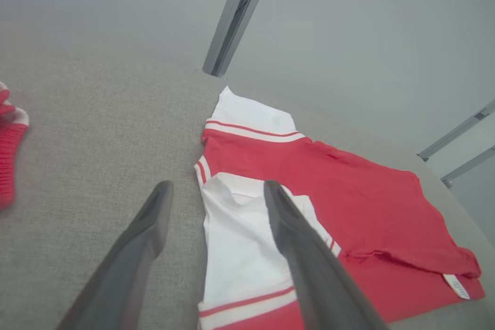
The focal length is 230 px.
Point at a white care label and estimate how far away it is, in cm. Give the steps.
Position in the image: (451, 278)
Edges: (448, 274), (466, 299)
Size in the image = √((466 - 448)² + (299 - 274)²) = 31 px
True size ≈ 3.8 cm
Distance = focal length × true size / size in the image = 230 × 3.8 / 31 = 28.2 cm
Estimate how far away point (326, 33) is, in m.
0.613
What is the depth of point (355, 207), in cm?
28.9
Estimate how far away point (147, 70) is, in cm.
32.3
